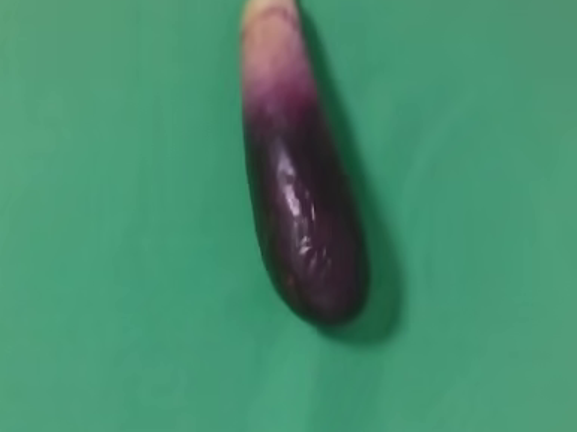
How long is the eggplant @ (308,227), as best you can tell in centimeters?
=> about 14.6 cm
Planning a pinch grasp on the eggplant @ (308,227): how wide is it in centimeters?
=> about 3.6 cm
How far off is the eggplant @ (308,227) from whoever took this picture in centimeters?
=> about 35.0 cm
